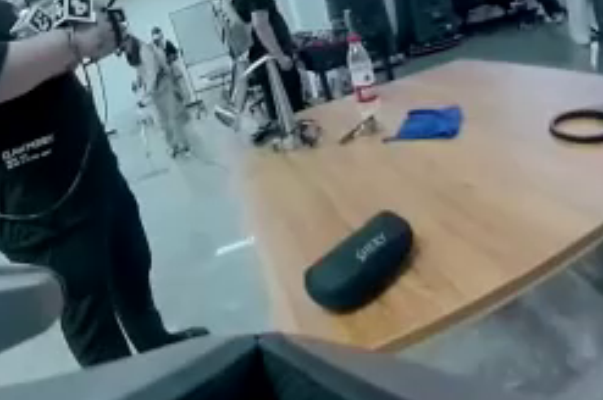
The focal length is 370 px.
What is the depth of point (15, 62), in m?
0.638
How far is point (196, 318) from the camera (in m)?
1.680
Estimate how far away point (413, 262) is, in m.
0.448
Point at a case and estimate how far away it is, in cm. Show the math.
Pixel: (360, 259)
Endpoints: (343, 239), (384, 291)
Size in pixels = sqrt((384 - 343)^2 + (291 - 239)^2) = 66 px
Actual size ≈ 7.9 cm
Distance = focal length * actual size / size in pixels = 370 * 7.9 / 66 = 44.3 cm
